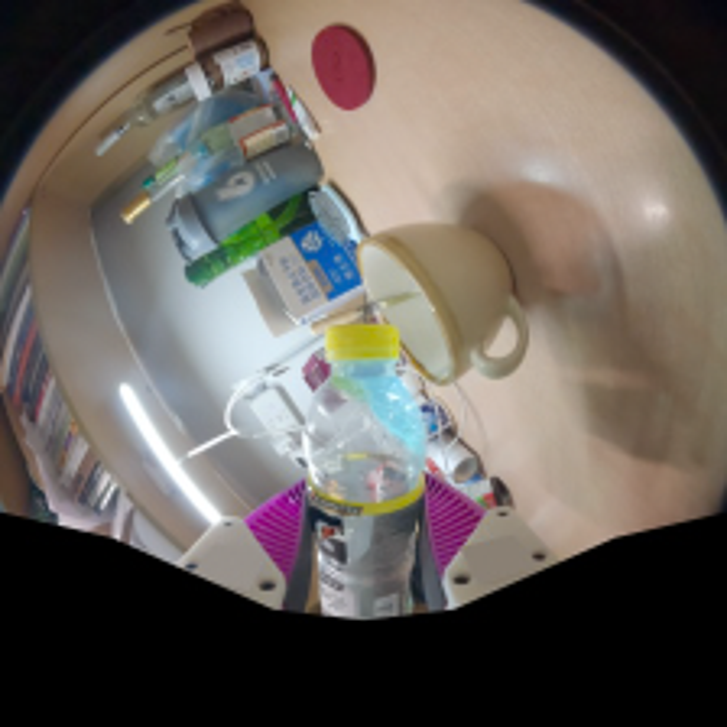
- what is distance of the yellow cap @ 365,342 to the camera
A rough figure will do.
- ~4 in
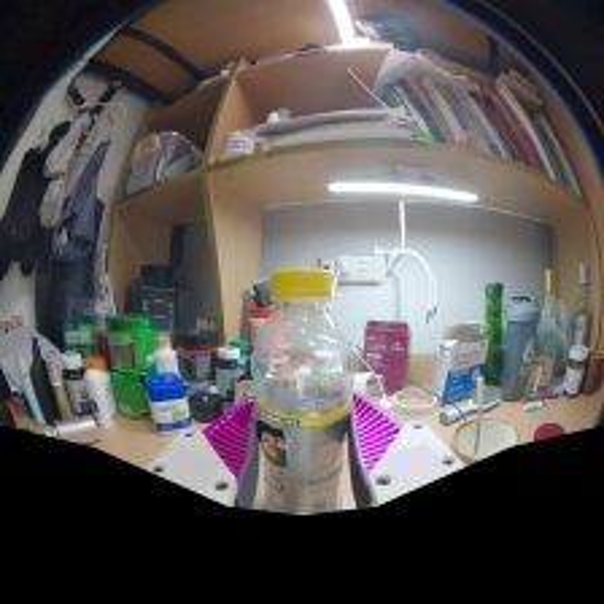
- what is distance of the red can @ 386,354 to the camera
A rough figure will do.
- ~19 in
